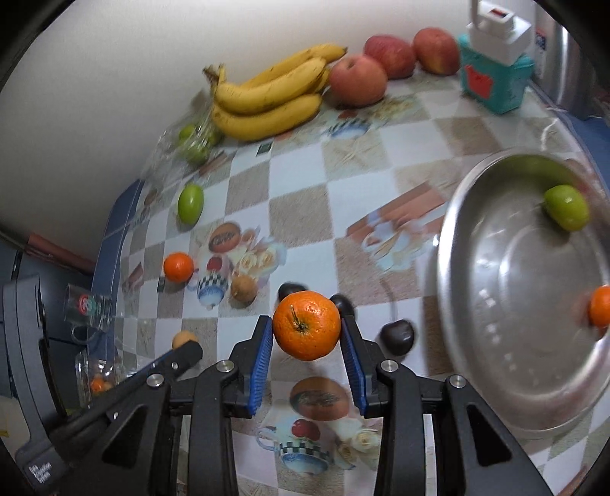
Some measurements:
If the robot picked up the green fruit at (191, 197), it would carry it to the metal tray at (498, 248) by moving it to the right in the frame.
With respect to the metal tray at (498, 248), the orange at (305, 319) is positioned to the left in the frame.
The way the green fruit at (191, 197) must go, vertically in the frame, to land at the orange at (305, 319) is down.
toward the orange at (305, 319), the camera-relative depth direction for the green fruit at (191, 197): closer
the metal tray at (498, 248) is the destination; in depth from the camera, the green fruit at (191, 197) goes closer
